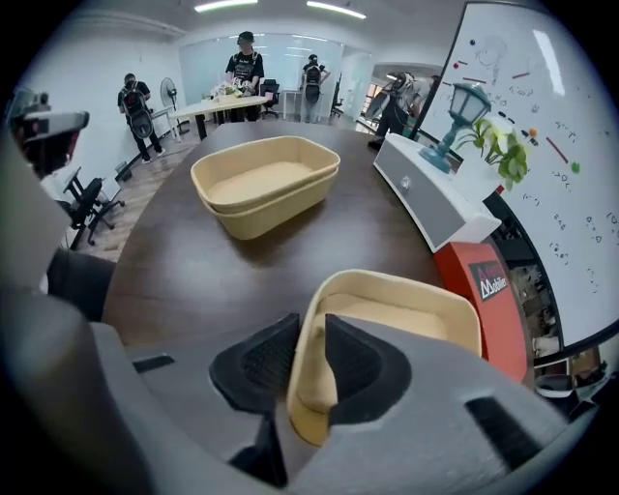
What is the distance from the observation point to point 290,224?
0.574 ft

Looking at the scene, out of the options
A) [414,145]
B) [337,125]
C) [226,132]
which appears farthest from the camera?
[337,125]

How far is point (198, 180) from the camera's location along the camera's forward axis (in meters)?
0.138

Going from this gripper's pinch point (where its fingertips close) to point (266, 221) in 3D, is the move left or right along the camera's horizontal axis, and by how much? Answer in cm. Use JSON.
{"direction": "left", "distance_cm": 3.8}

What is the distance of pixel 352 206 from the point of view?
21.1cm

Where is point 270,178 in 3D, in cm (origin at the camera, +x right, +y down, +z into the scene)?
(-5.9, -9.4, 19.8)

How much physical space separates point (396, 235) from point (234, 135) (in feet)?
1.533

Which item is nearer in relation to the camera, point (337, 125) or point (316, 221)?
point (316, 221)

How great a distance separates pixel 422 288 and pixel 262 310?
14.7 cm

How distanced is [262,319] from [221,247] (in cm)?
8.8

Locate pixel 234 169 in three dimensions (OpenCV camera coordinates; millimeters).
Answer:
(-110, -106, 183)

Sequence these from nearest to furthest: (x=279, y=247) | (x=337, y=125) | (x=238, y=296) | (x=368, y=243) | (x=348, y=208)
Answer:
(x=238, y=296), (x=279, y=247), (x=368, y=243), (x=348, y=208), (x=337, y=125)

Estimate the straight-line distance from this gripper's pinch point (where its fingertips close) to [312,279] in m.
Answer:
0.039

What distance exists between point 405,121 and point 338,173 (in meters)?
2.249

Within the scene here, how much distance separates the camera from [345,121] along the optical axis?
12.385ft

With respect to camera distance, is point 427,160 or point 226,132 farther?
point 226,132

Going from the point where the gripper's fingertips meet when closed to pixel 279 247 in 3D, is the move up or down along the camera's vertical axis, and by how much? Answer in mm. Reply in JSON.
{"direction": "up", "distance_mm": 48}

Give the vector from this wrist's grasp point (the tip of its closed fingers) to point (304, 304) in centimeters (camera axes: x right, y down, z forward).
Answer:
(0.1, 0.2, 2.0)

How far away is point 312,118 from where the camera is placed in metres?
2.945

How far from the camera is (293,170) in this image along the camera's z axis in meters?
0.216

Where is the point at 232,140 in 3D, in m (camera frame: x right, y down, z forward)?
(-0.204, -0.268, 0.308)

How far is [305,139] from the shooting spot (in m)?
0.201

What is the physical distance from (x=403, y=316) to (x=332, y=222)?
0.137 metres

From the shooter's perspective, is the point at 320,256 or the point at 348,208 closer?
the point at 320,256

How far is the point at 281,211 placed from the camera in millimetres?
149

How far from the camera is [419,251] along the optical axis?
180mm

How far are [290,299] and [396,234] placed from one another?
0.167m
